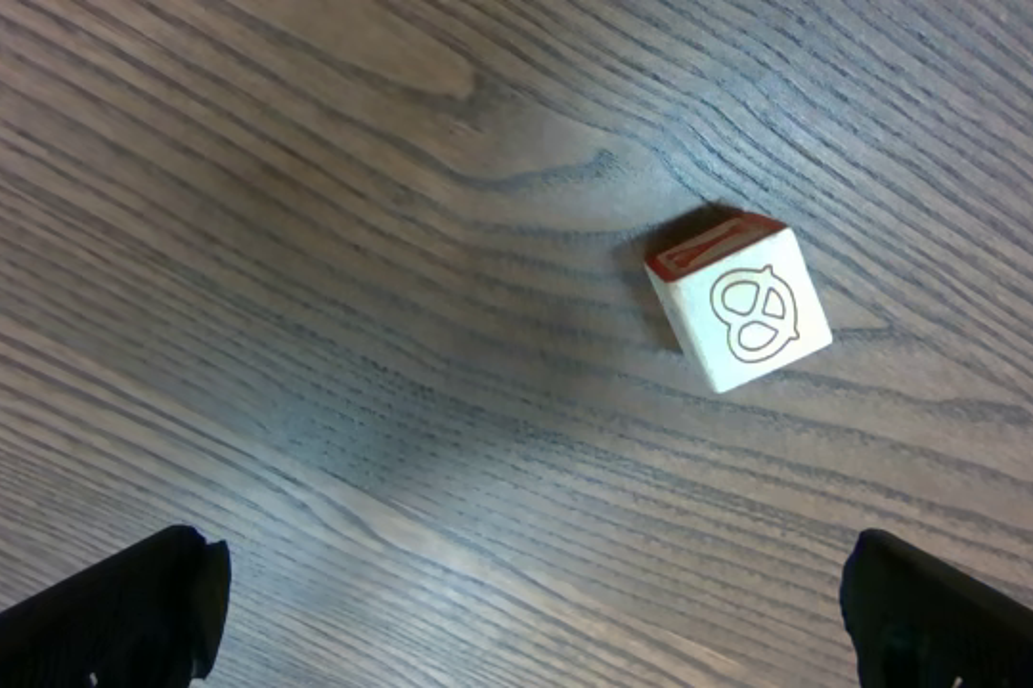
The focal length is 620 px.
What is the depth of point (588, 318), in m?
0.173
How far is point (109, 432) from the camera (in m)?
0.185
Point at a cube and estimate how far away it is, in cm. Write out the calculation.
Pixel: (733, 283)
Edges: (674, 329), (806, 270)
Size in the image = √((806 − 674)² + (329 − 270)²) = 145 px
Real size ≈ 3.1 cm
Distance from the camera = focal length × real size ÷ size in the image = 620 × 3.1 ÷ 145 = 13.3 cm
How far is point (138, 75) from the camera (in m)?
0.154
